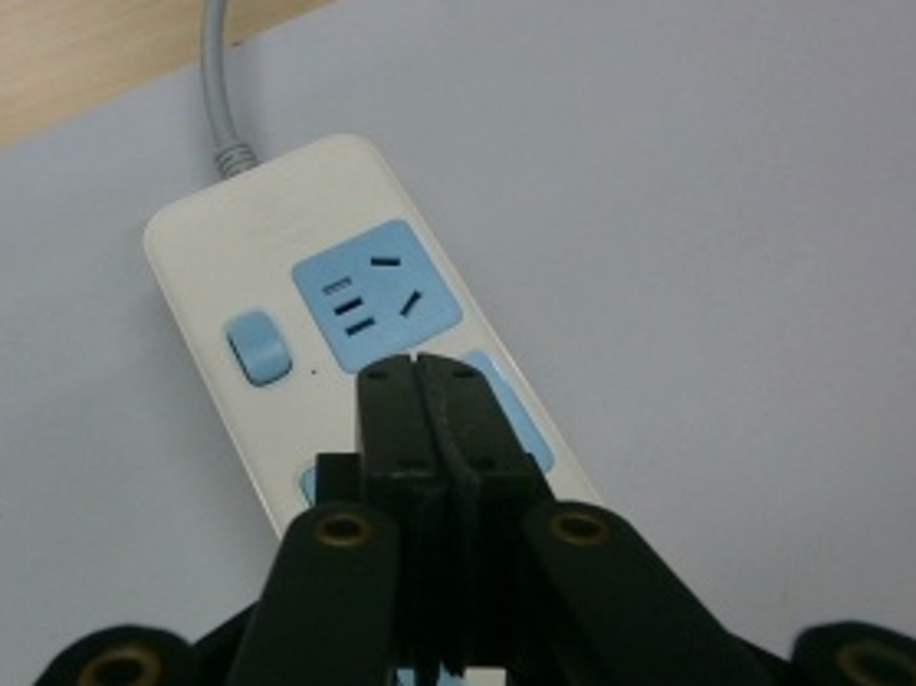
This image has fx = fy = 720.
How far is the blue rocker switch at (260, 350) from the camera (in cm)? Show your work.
Actual size ~ 1.8 cm
Edges: (244, 317), (274, 379)
Size in the image = sqrt((274 - 244)**2 + (379 - 317)**2) = 69 px
Depth = focal length * actual size / size in the image = 720 * 1.8 / 69 = 18.8 cm
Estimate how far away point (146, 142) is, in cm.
23.4
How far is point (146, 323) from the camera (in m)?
0.212
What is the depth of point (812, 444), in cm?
20.2
